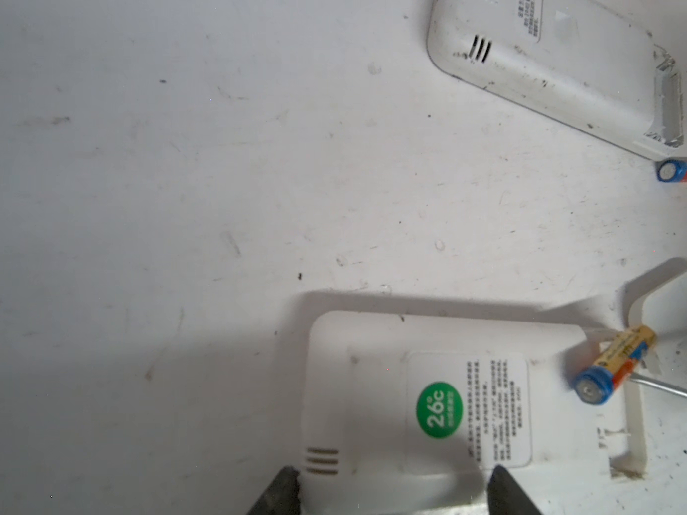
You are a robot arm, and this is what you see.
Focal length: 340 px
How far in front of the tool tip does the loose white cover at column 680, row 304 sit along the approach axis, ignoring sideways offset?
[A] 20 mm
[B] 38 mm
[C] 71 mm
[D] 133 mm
[C]

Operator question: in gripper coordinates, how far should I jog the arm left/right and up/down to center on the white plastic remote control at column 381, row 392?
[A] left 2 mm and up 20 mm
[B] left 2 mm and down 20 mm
[A]

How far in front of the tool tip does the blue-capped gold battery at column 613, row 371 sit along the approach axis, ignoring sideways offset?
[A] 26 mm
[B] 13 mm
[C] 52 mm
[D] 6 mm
[A]

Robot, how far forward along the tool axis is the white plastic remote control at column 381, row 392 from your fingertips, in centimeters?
1.2 cm

